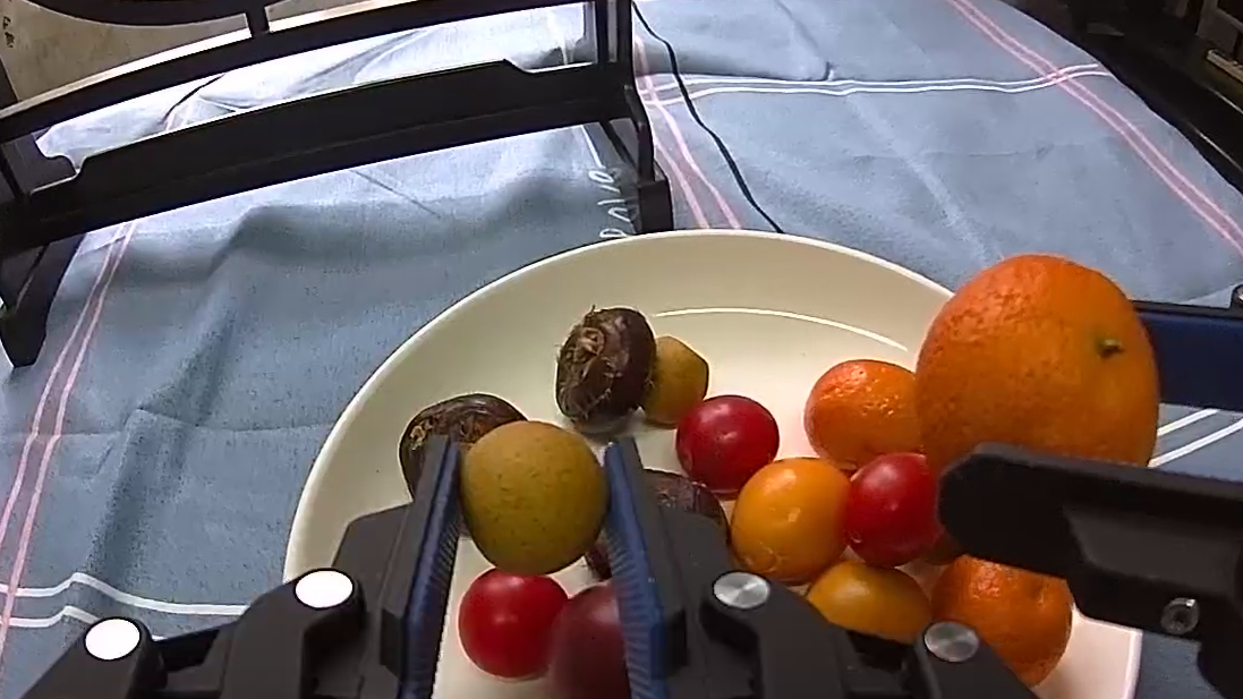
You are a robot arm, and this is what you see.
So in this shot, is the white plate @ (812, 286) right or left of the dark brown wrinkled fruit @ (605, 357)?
right
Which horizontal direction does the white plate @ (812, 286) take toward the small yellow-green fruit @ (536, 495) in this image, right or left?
left
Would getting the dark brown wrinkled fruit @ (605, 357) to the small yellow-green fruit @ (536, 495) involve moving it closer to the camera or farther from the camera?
closer
